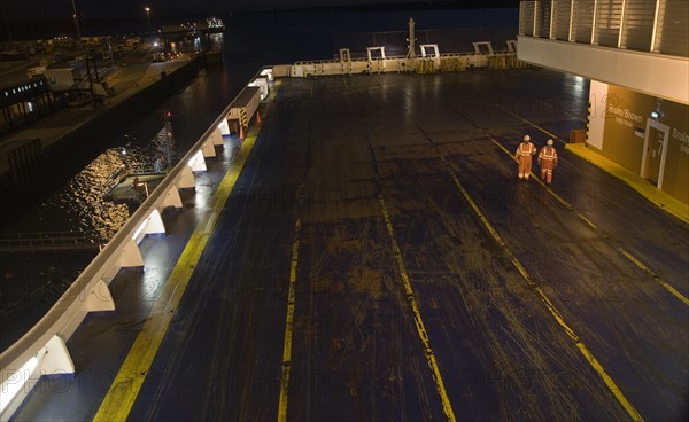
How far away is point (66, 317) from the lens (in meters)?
8.10

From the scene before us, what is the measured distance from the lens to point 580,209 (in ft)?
40.4

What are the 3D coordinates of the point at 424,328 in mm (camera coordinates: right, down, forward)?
(1268, 1870, 8219)

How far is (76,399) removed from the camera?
6988 millimetres

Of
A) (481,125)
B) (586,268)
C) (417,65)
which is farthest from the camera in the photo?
(417,65)

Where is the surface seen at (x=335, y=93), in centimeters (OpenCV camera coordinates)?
(-49, -676, 2972)

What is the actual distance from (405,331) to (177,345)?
358 centimetres

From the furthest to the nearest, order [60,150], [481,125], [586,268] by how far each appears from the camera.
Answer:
[60,150] > [481,125] > [586,268]

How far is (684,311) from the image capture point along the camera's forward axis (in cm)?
831

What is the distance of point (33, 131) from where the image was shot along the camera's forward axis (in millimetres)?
30453

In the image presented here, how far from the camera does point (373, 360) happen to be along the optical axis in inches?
295

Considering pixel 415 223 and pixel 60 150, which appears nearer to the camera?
pixel 415 223

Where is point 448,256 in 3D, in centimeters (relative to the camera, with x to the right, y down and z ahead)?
(212, 92, 1053)

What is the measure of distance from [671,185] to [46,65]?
50.7 m

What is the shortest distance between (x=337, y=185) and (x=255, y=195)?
235 cm

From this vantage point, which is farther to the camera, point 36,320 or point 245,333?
point 36,320

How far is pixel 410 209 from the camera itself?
12969mm

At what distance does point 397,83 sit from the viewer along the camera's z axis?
31.8 metres

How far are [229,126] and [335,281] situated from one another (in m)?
13.7

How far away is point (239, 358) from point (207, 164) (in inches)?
429

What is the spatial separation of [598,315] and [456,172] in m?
7.65

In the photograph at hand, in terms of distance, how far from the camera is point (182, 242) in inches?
456

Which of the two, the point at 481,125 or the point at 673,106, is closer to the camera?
the point at 673,106
